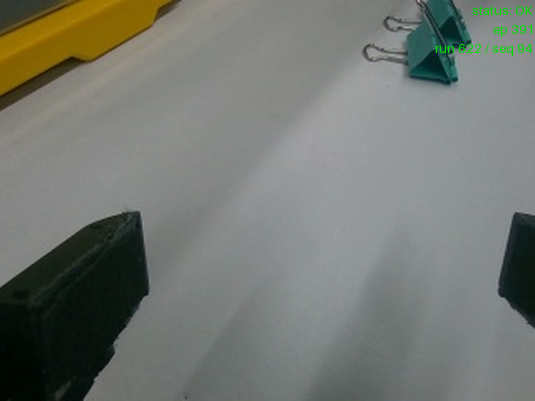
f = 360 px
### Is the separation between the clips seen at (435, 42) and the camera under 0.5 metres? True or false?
True.

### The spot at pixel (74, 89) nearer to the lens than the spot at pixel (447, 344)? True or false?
False.

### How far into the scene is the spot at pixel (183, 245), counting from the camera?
0.151 metres.

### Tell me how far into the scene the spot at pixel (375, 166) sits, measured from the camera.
0.177 metres.

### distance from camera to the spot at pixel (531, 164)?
0.180 metres.

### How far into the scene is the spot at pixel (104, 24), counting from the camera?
0.209 metres.

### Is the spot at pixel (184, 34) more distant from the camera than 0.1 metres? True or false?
True.

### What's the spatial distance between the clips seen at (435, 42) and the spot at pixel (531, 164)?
0.087 metres.

